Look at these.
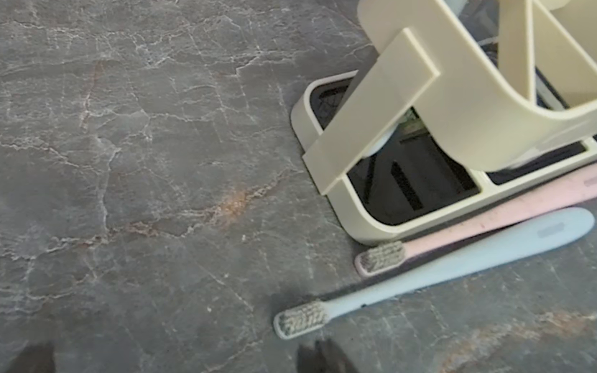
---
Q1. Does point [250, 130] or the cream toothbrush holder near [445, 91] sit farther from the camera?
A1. point [250, 130]

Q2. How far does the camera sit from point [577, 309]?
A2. 11.4 in

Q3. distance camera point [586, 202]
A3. 12.7 in

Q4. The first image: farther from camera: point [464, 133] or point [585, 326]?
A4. point [585, 326]

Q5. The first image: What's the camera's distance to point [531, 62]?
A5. 6.7 in

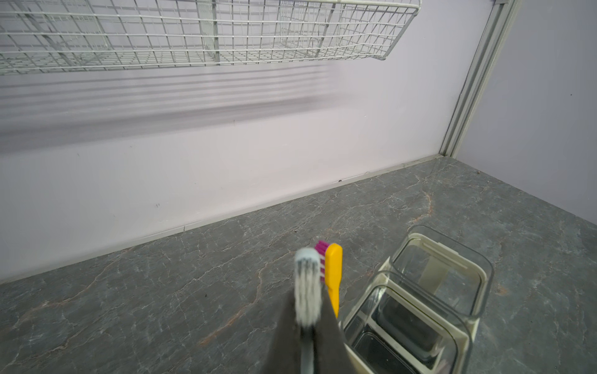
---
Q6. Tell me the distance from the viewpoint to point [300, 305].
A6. 2.9 in

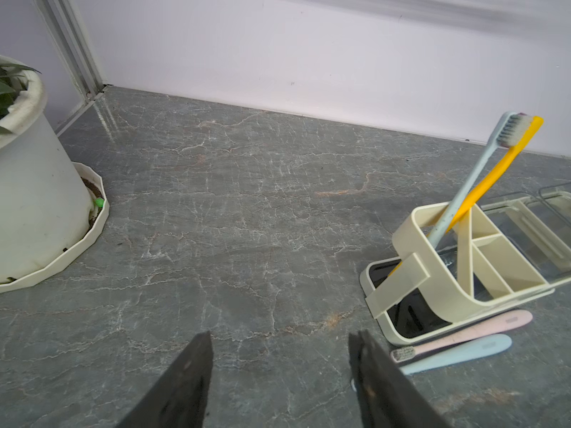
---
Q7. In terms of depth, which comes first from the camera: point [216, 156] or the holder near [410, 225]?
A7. the holder near [410, 225]

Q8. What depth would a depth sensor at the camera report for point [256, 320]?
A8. 9.6 in

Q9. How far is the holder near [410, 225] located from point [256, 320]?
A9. 6.5 in

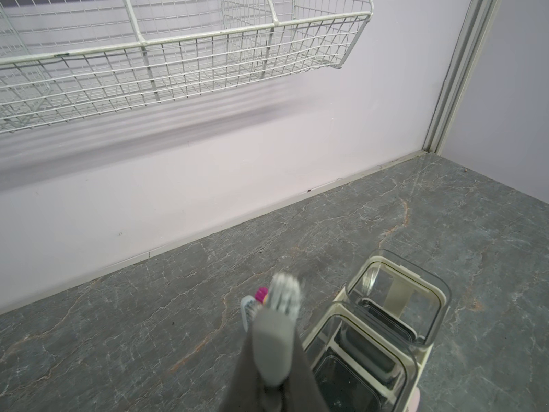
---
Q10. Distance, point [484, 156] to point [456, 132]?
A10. 3.3 in

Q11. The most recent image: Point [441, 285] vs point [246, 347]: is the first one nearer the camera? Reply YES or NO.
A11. NO

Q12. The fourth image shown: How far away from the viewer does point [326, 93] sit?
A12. 17.9 in

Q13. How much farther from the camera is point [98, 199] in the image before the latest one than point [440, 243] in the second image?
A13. 2.4 in

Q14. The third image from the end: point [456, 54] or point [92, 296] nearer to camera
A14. point [92, 296]

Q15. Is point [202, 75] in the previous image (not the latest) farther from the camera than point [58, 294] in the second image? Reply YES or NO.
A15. YES

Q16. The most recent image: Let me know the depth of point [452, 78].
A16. 22.2 in

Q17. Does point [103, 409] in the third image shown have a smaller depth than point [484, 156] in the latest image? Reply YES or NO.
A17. YES

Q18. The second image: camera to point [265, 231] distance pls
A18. 15.0 in

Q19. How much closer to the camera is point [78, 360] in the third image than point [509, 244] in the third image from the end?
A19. 6.3 in

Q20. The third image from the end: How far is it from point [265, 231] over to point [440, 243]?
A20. 10.5 in

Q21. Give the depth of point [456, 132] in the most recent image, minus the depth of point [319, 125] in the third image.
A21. 5.5 in

